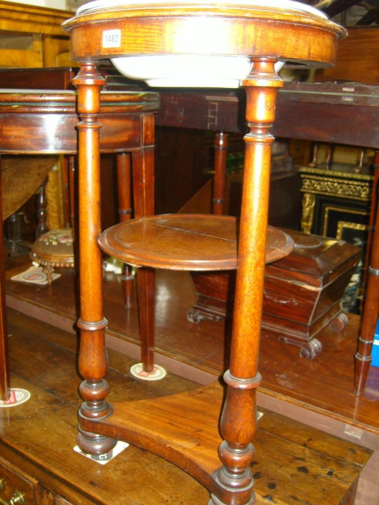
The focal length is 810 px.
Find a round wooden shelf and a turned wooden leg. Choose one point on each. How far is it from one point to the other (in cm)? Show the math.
Round wooden shelf: at (185, 241), depth: about 135.6 cm
Turned wooden leg: at (91, 260), depth: about 136.4 cm
Difference in the image plane: about 16.1 cm
Depth difference = 136.4 - 135.6 = 0.8 cm
Distance = sqrt(difference in the image plane^2 + depth difference^2) = sqrt(16.1^2 + 0.8^2) = 16.1 cm
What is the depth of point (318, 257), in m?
1.745
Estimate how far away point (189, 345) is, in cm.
174.7
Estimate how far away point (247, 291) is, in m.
1.198
